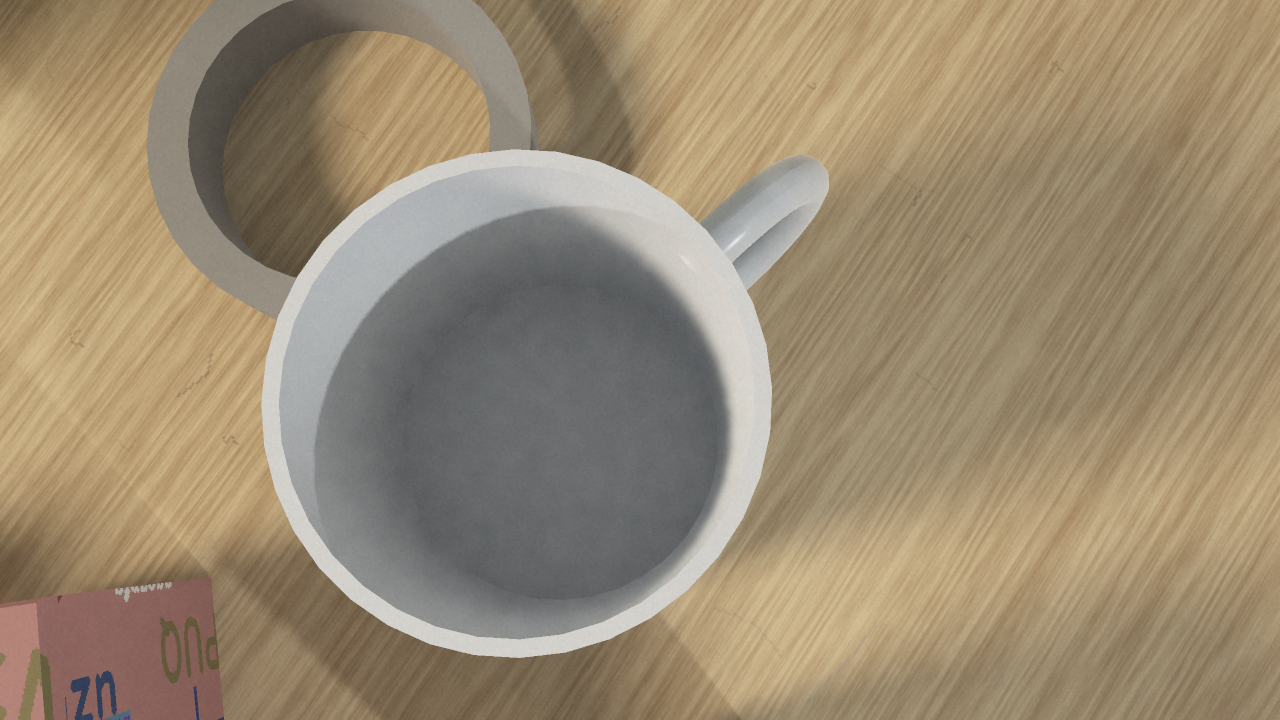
What depth would a depth sensor at the camera report for the surface at (565,338)? (in inches) Round it. Write numbers in words. -> twelve inches
The surface at (1018,16) and the surface at (363,407): which one is nearer to the camera? -> the surface at (363,407)
How far does the camera sit from the mug at (527,395)? (in inches) Round it. Write numbers in words. -> twelve inches
What is the distance between the camera and the surface at (479,291)? (in inches) Round it. Write numbers in words. -> eleven inches
What's the camera depth reading for the surface at (505,583)? (in inches) Round it. Write numbers in words. -> twelve inches
From this vantage point, how far off is the surface at (497,596)? (in inches) Round it. Write numbers in words. -> eleven inches
Any idea how far the surface at (363,407) is from the mug at (527,395)? (in inches) Round it. Write numbers in words. -> two inches
What is the distance between the camera and the surface at (1103,230)? (in inches) Round it. Write numbers in words. -> twelve inches
